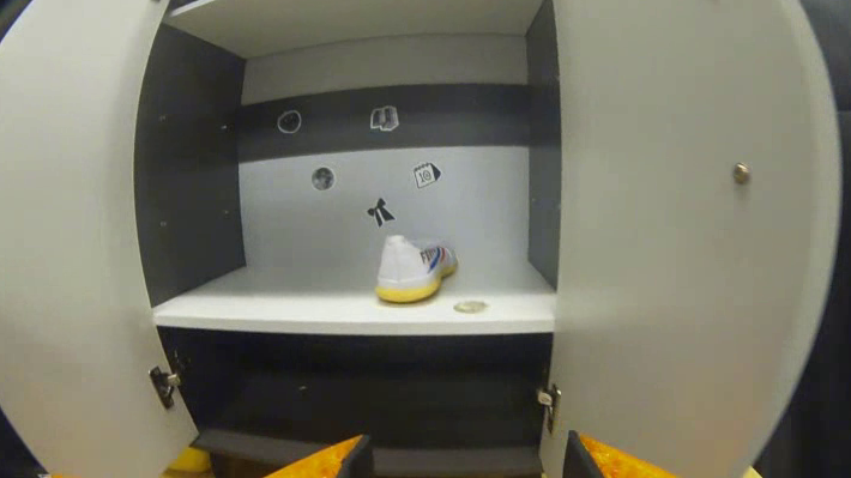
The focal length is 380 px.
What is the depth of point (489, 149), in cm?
57.2
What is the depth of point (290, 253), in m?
0.61
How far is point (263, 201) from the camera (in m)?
0.58
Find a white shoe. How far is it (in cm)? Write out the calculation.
Pixel: (414, 266)
Edges: (380, 265), (442, 279)
Size in the image = sqrt((442 - 380)^2 + (279 - 265)^2) = 64 px
Physical size: about 6.6 cm
Depth = focal length * physical size / size in the image = 380 * 6.6 / 64 = 39.2 cm
